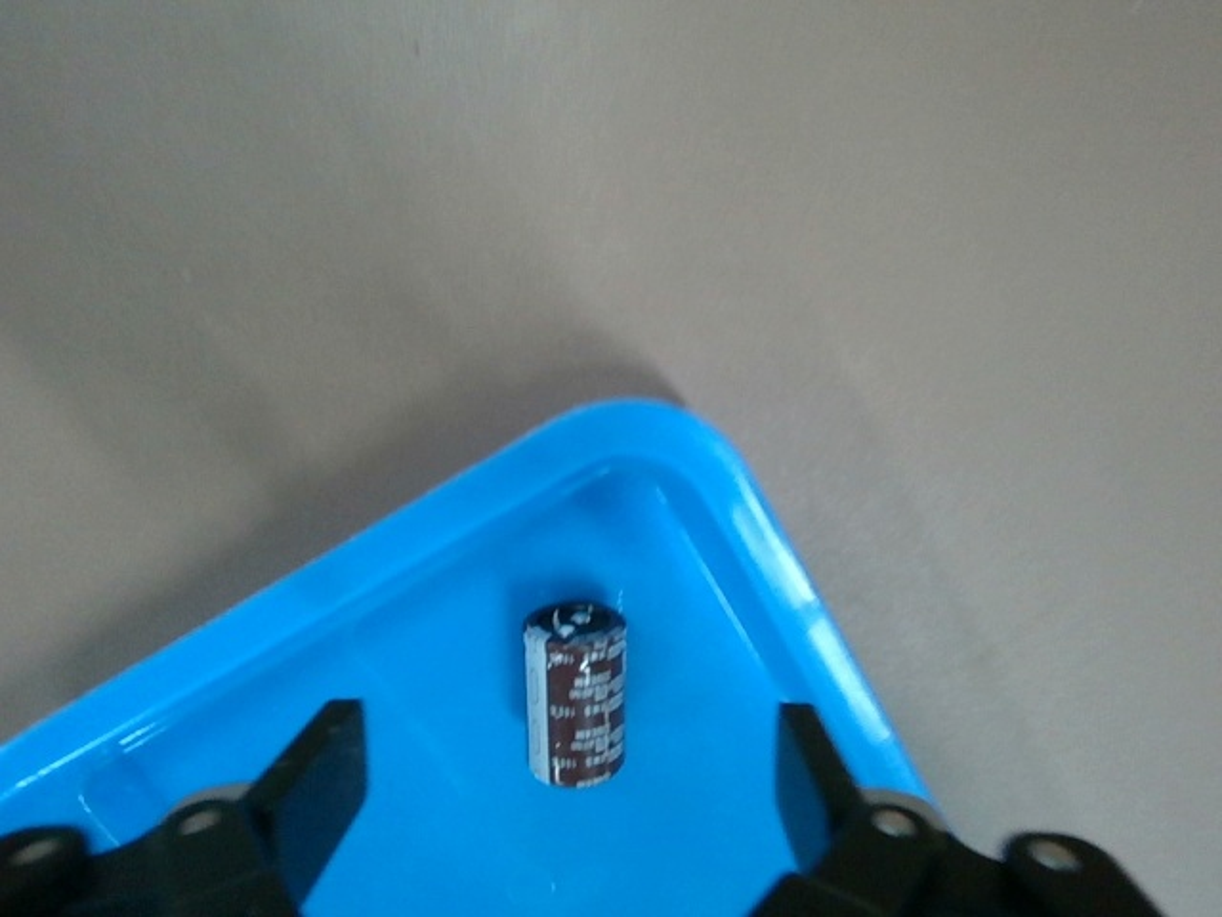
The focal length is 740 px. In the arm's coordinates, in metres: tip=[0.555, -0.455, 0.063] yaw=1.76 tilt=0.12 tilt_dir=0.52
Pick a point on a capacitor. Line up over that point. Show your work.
Capacitor: pixel (575, 639)
Where the gripper would land: (573, 668)
Error right in the picture ≈ 0.000 m
Error up in the picture ≈ 0.007 m
Picture right, in the arm's axes = (cos(yaw), sin(yaw)) = (cos(1.76), sin(1.76)) = (-0.188, 0.982)
Picture up, in the arm's axes = (-sin(yaw), cos(yaw)) = (-0.982, -0.188)
Move = error right × picture right + error up × picture up = 0.000 × (-0.188, 0.982) + 0.007 × (-0.982, -0.188) = (-0.007, -0.001) m
Goal = tip + move = (0.555, -0.455) + (-0.007, -0.001) = (0.548, -0.456) m
Length of the move = √((-0.007)² + (-0.001)²) = 0.007 m
Lined up already (within 0.02 m)? 0.007 < 0.02, so yes
